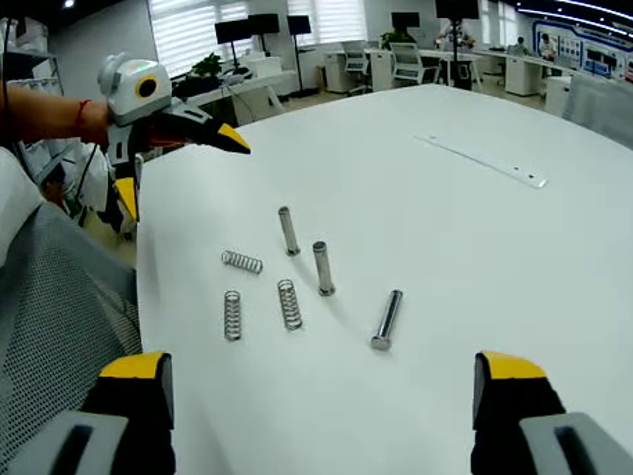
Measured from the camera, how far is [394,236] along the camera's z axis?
0.335 metres

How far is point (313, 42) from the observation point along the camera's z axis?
4335 mm

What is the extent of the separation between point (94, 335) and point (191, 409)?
0.479ft

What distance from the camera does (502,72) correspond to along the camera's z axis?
4.816m

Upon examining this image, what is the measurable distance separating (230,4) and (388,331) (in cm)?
511.1

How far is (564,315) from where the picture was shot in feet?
0.656

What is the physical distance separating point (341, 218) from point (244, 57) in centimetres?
265.2

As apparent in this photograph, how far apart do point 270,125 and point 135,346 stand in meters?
0.691

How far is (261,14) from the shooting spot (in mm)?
3594

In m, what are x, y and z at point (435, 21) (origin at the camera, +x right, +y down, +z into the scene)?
(2.733, -4.950, 4.941)

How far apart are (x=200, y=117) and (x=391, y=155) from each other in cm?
34.7

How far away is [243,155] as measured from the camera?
0.621m

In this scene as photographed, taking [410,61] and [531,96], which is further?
[531,96]

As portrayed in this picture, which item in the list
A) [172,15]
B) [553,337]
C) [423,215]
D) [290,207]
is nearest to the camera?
[553,337]

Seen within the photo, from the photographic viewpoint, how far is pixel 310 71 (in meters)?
4.610

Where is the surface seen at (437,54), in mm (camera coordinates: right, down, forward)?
(1504, -2274, 2900)

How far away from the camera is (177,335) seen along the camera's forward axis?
258mm

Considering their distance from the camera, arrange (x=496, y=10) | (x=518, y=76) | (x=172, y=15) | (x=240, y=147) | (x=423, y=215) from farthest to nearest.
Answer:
(x=496, y=10) → (x=518, y=76) → (x=172, y=15) → (x=423, y=215) → (x=240, y=147)

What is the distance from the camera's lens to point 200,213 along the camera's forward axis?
1.447 ft

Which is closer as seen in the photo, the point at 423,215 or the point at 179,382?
the point at 179,382

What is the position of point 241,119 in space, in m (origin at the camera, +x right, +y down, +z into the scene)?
(-0.817, -1.262, 2.900)

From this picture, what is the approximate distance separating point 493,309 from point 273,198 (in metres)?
0.340

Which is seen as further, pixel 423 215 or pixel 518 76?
pixel 518 76
